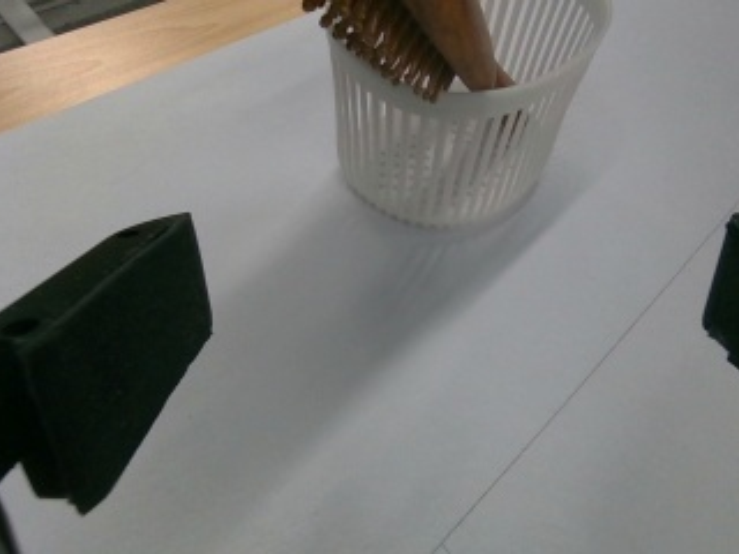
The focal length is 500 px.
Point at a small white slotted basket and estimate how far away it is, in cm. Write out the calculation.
Position in the image: (444, 160)
Edges: (338, 124), (566, 105)
Size in pixels = sqrt((566 - 338)^2 + (124 - 105)^2) = 229 px
Physical size ≈ 10.5 cm
Depth = focal length * physical size / size in pixels = 500 * 10.5 / 229 = 22.9 cm
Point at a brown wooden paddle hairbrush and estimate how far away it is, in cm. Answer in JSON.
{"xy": [423, 40], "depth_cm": 16.6}
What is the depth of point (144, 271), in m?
0.070
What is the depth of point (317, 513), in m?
0.187
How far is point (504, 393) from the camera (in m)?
0.222
